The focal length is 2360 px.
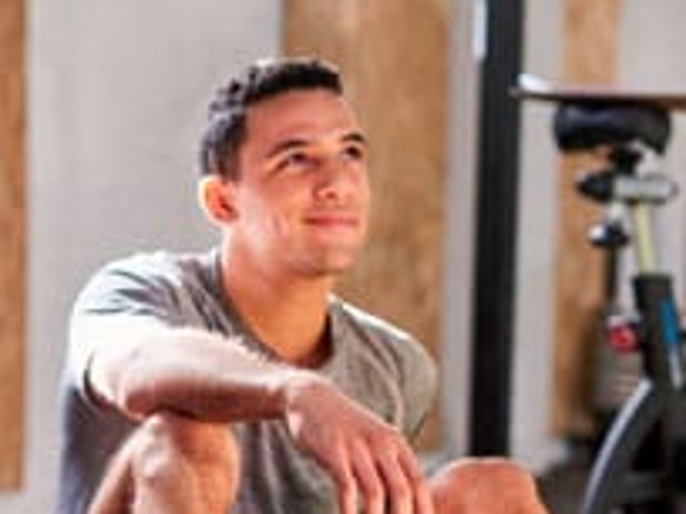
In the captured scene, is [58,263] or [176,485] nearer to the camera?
[176,485]

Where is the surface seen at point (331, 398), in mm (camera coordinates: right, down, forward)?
(-9, 105, 1765)

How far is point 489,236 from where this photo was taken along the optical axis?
12.9ft

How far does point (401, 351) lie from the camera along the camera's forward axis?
233cm

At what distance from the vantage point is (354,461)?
171cm

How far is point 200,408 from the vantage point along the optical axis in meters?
1.99

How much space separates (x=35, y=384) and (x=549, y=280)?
1.87 m

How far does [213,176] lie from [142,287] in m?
0.27

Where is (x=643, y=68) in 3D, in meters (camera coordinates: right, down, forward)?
(0.80, -0.50, 6.37)

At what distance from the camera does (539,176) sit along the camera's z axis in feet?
19.9

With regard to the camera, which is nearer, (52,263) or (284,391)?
(284,391)

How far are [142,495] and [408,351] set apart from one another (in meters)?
0.38

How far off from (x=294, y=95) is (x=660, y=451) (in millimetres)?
1703

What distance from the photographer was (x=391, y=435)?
1723mm

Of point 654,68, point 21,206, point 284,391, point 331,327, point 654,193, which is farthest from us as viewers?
point 654,68

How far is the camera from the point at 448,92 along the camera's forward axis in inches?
223

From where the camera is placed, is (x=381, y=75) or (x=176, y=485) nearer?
(x=176, y=485)

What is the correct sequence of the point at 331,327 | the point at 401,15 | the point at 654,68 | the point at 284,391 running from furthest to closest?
the point at 654,68
the point at 401,15
the point at 331,327
the point at 284,391

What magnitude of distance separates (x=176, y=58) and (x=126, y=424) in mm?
2741

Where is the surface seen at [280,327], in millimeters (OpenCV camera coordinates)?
(-61, 69, 2301)

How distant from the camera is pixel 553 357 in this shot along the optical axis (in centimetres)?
621

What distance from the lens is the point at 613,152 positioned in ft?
12.7

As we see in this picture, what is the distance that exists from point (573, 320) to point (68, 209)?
199cm
